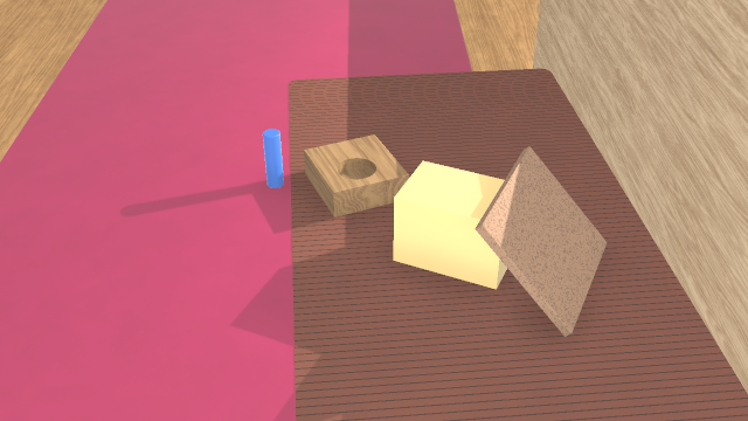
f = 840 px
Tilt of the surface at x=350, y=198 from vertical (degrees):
0
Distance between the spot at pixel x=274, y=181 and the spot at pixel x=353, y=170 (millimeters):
85
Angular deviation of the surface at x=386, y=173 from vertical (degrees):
88
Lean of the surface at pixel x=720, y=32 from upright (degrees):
0
